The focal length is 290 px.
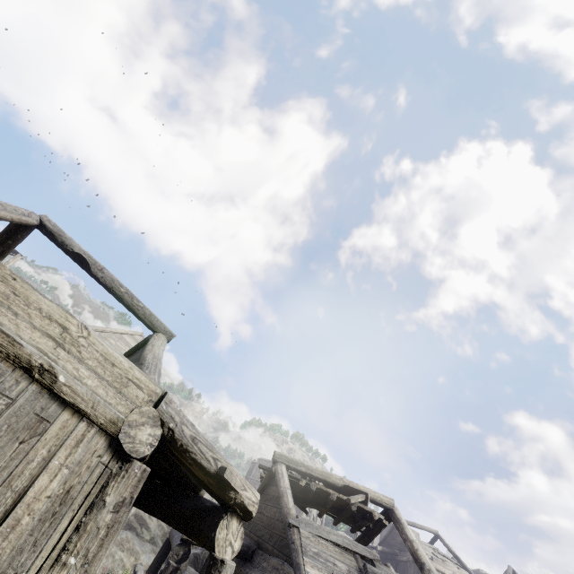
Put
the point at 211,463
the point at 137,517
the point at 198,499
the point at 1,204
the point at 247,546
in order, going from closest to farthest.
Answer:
the point at 211,463 → the point at 198,499 → the point at 1,204 → the point at 247,546 → the point at 137,517

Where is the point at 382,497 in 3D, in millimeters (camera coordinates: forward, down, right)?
(11250, 8244, 3744)

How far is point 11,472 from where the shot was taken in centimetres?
302

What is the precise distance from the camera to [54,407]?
3.45 metres

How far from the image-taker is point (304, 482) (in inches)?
410

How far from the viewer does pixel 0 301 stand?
342 centimetres

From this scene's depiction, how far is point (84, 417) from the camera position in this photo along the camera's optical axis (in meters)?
3.59

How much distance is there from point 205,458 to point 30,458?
210 centimetres

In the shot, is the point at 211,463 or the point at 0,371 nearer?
the point at 0,371

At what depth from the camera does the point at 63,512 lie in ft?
10.4

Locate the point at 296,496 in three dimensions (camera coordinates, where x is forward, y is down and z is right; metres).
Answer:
(12.51, 9.13, 0.41)

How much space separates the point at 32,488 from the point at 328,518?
195 feet

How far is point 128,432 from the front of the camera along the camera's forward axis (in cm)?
373

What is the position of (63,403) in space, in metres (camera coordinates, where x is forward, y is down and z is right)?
(3.52, 1.42, -2.74)

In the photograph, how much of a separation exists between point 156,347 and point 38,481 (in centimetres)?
417

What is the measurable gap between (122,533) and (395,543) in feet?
92.4

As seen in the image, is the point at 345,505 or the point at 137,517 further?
the point at 137,517

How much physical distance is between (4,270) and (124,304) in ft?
17.9

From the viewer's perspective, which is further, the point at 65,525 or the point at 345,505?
the point at 345,505

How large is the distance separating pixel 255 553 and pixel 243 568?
1.69 ft

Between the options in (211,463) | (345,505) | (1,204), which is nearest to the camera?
(211,463)

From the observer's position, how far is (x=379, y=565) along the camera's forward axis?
26.0ft

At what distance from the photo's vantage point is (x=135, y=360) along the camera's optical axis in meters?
7.64
